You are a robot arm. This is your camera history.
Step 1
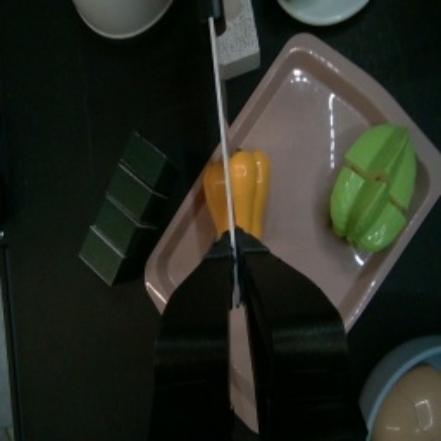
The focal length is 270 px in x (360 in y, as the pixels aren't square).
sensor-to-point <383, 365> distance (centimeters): 18.1
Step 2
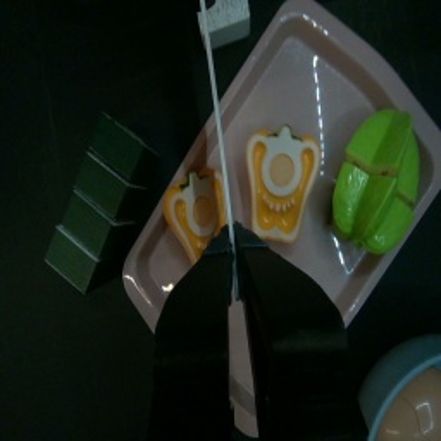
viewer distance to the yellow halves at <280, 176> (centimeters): 19.0
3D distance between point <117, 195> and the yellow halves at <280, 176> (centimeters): 11.3
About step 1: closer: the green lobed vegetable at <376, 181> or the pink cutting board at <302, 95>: green lobed vegetable
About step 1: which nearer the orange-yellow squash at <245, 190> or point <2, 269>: orange-yellow squash at <245, 190>
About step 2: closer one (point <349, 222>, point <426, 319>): point <349, 222>
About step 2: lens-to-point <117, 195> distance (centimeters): 18.7
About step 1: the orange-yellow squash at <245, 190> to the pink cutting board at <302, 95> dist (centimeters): 9.1
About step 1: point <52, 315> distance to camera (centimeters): 26.5
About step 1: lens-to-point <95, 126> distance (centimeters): 27.6
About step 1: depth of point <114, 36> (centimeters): 26.9
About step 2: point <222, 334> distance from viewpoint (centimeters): 7.2
